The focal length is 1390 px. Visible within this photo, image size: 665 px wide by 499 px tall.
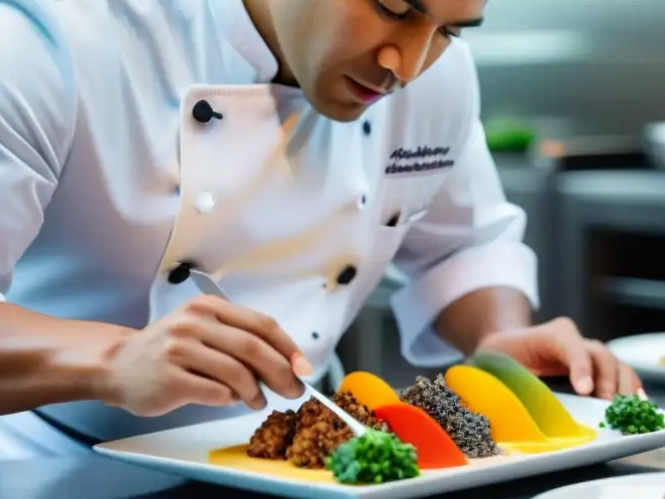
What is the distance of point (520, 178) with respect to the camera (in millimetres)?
4455

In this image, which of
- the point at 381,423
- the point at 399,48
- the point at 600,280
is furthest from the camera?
the point at 600,280

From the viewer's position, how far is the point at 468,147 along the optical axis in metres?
2.26

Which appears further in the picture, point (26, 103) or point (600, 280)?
point (600, 280)

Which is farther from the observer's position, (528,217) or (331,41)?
(528,217)

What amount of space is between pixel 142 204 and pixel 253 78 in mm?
224

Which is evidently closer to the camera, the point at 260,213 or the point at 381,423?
the point at 381,423

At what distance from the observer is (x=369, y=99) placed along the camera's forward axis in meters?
1.72

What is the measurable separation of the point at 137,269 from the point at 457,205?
2.04 feet

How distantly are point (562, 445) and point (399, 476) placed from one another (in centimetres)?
26

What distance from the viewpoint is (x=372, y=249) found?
2072mm

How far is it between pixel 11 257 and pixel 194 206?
0.24 meters

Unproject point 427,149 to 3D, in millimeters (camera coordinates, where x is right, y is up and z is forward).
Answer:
(145, 153, 2113)

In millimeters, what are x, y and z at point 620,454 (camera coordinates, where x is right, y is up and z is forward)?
(290, -207, 1386)

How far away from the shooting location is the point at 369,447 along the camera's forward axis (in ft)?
3.97

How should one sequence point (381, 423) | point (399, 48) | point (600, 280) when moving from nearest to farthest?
point (381, 423), point (399, 48), point (600, 280)

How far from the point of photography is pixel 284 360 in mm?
1329

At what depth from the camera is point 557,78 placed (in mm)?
5084

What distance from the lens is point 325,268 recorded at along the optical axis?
1958mm

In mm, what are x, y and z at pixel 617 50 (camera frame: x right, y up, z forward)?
(1007, 704, 4875)

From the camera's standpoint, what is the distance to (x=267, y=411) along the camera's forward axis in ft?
5.41

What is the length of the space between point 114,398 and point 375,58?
0.51 metres

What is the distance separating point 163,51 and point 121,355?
55 centimetres
